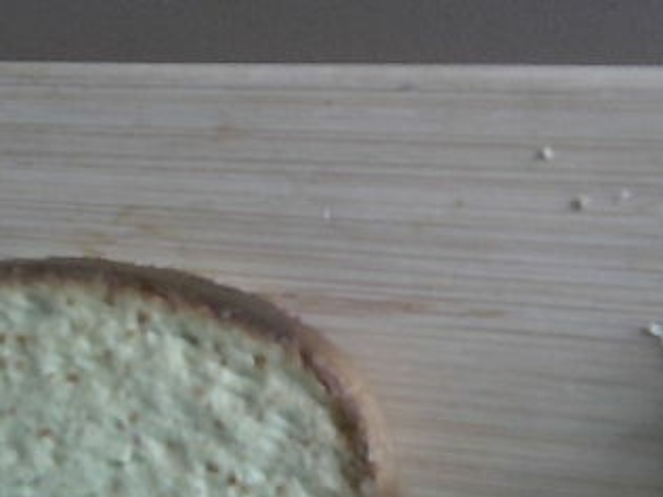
Which has the larger depth value, point (619,300) or point (11,122)? Format: JSON -> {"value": "point (11,122)"}
Report the point-to-point distance between point (11,122) and point (43,493). I need it in mm. Format: JSON -> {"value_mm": 65}
How far away does point (141,210) sit from the point where this was shot (mm)? Format: JSON -> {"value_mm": 167}
